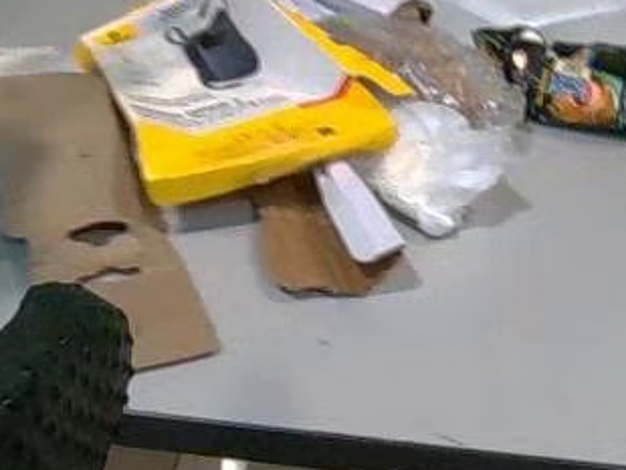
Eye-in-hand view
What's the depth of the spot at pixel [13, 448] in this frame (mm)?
71 mm.
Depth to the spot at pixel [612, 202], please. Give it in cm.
36.7 cm.
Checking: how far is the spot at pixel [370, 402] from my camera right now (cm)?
25.8 cm.
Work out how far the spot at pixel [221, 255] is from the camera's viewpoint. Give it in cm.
32.8 cm.
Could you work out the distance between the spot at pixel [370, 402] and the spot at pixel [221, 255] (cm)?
9.9 cm.
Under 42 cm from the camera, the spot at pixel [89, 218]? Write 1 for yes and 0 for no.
1
